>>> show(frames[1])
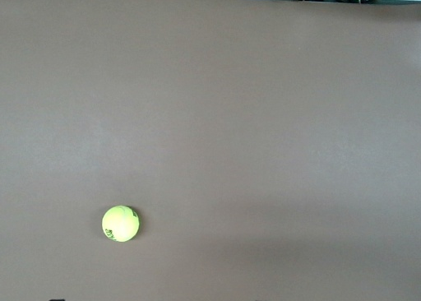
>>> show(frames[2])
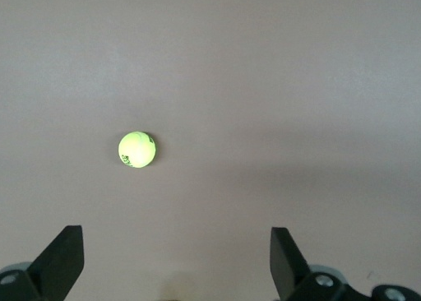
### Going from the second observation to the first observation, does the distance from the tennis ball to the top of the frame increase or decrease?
Increase

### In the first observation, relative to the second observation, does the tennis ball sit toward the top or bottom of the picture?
Bottom

